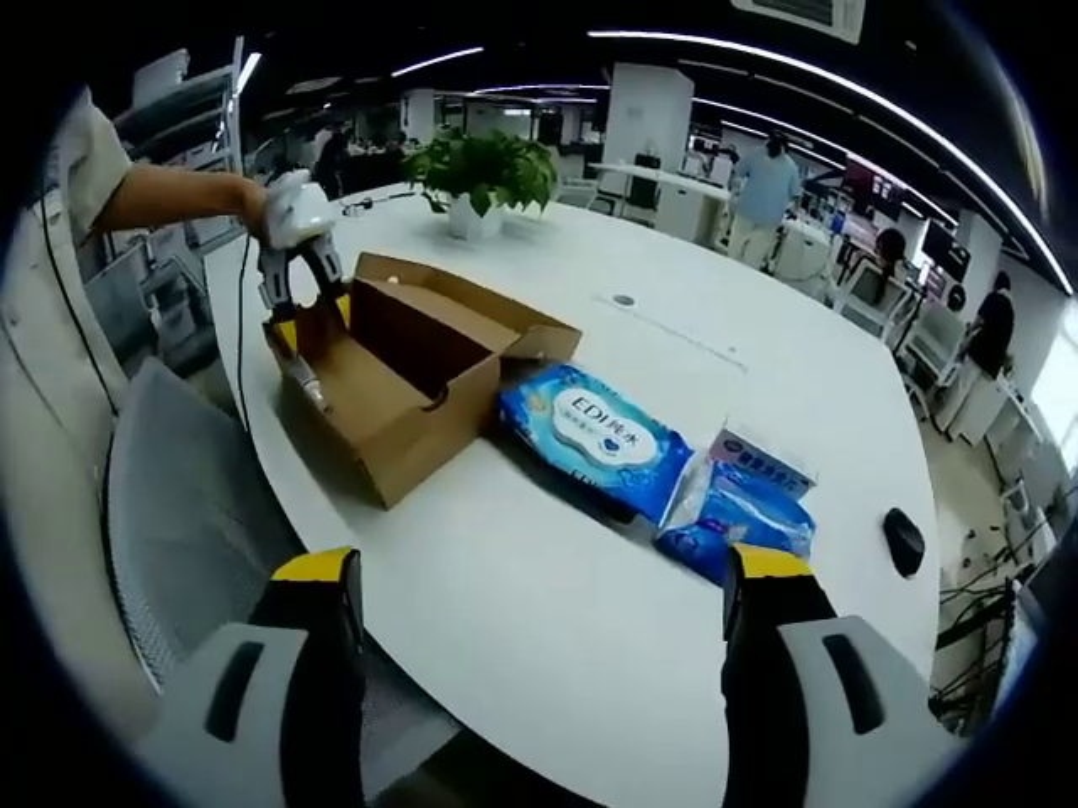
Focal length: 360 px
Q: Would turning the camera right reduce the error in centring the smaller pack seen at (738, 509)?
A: yes
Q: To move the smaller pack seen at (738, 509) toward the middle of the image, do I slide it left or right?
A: left
